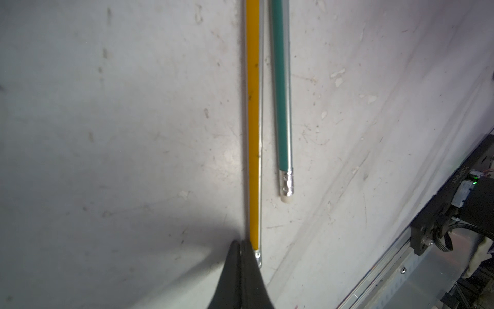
Expressed in the hand's own frame, the displacement to the green pencil at (283, 107) is 2 cm right, 7 cm up and 2 cm forward.
Depth aside, aligning with the yellow pencil at (253, 134) needs a move of 0 cm right and 6 cm up.
